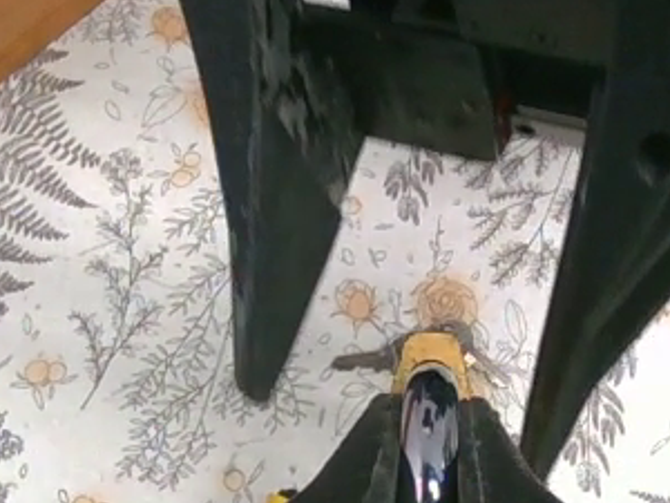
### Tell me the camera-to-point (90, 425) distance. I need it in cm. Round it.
about 40 centimeters

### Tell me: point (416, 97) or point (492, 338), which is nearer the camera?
point (416, 97)

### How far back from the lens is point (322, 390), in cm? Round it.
about 40 centimeters

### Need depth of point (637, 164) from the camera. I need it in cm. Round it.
about 17 centimeters

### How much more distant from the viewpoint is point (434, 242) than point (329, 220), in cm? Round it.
about 19 centimeters

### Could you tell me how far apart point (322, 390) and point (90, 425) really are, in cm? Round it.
about 9 centimeters

